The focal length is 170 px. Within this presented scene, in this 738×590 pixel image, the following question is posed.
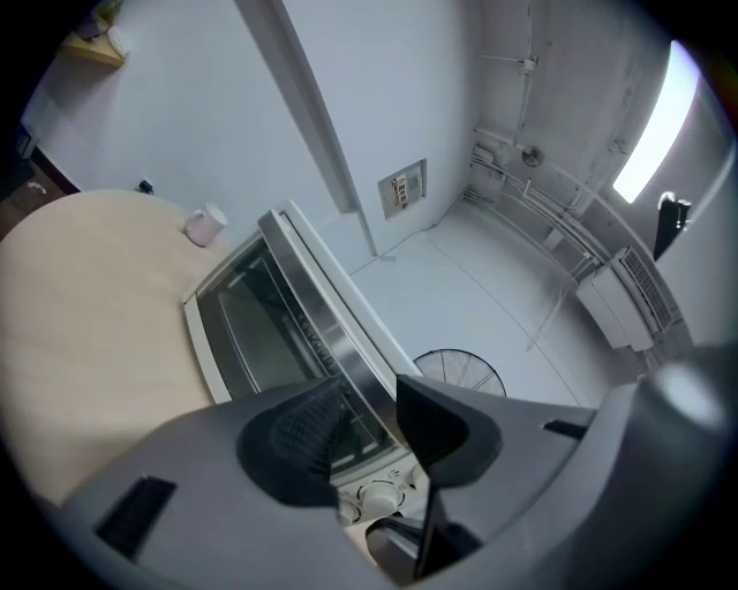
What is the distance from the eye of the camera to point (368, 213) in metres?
1.393

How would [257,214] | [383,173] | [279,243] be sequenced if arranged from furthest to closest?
[383,173], [257,214], [279,243]

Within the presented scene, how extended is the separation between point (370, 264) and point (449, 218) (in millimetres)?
1191

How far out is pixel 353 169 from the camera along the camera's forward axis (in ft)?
3.367

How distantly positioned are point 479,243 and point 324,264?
7.166 feet

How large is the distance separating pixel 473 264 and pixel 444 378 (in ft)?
4.352

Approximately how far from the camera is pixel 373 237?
1.635 metres

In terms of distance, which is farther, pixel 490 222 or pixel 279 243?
pixel 490 222

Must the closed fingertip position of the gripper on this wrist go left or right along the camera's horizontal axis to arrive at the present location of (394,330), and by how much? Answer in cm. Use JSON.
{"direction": "right", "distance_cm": 22.5}

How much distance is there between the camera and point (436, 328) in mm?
1585

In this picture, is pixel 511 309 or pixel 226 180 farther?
pixel 511 309

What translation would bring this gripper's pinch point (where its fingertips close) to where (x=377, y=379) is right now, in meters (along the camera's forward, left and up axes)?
(0.032, 0.002, -0.021)

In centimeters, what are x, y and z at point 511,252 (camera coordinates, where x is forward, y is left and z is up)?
(169.9, -166.3, 49.4)

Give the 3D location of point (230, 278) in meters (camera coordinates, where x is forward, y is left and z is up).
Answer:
(0.225, 0.216, 0.025)

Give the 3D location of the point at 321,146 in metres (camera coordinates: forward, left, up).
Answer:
(0.903, 0.319, 0.958)

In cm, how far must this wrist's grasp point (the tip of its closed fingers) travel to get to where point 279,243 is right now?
16.6

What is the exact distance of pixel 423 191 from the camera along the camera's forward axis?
1.584 metres

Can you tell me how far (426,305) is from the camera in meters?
1.676

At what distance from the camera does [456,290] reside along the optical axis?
168.5cm

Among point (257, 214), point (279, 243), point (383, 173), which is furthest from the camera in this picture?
point (383, 173)

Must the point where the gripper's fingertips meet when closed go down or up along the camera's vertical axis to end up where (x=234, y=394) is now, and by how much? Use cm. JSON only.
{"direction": "down", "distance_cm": 7.5}

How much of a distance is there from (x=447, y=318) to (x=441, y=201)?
1.348 metres

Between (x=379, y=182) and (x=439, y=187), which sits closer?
(x=379, y=182)

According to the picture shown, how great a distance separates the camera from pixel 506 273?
1.639 metres

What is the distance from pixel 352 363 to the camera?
0.146 metres

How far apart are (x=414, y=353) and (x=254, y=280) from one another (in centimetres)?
151.3

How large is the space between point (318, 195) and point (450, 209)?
171.5cm
